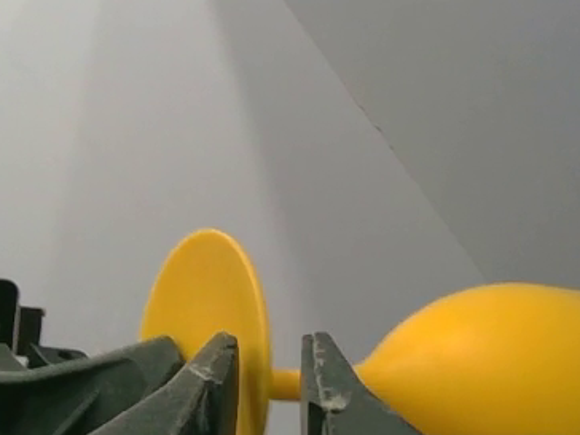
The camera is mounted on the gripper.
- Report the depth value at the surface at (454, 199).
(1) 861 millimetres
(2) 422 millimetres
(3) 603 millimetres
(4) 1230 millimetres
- (1) 861 millimetres
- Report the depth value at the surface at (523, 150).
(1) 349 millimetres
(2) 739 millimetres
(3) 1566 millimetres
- (2) 739 millimetres
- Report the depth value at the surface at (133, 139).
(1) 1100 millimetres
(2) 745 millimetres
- (2) 745 millimetres
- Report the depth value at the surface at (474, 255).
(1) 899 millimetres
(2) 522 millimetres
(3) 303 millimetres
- (1) 899 millimetres
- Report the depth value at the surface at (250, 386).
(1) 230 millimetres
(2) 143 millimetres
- (2) 143 millimetres
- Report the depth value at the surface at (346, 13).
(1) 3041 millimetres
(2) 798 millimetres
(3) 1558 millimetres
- (2) 798 millimetres
